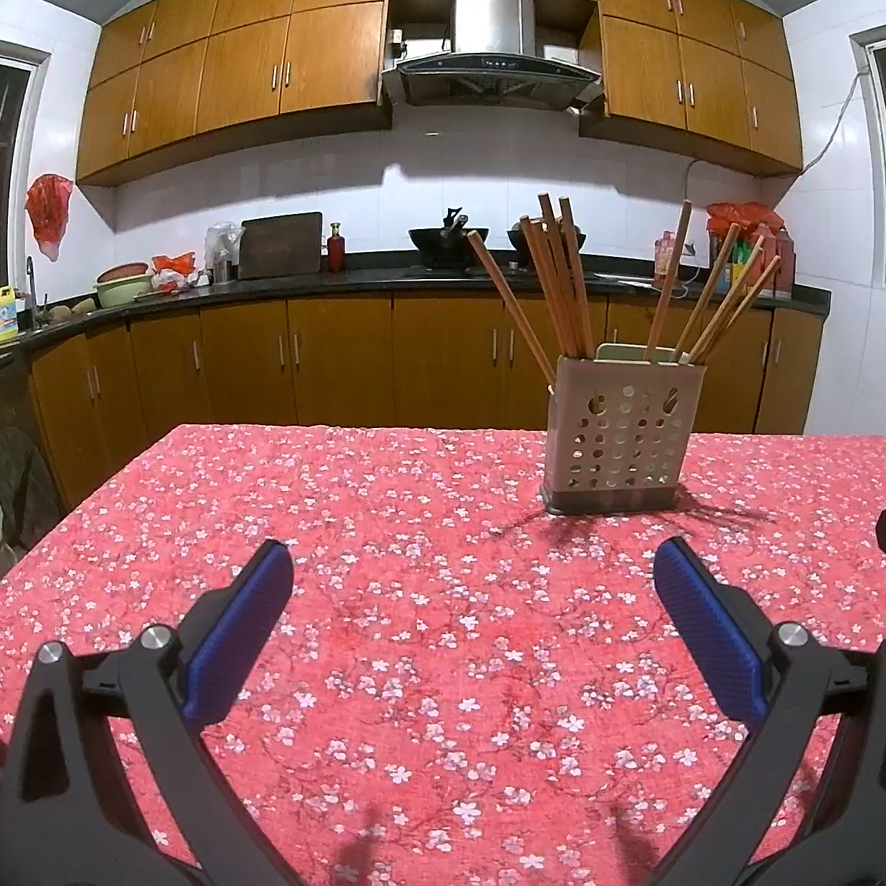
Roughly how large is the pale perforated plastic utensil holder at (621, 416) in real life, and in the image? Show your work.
Actual size: about 15.5 cm
Edge pixels: (616, 513), (630, 345)
Size in pixels = sqrt((630 - 616)^2 + (513 - 345)^2) = 169 px
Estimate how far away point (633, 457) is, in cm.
36.8
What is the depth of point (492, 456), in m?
0.489
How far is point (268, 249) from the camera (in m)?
1.756
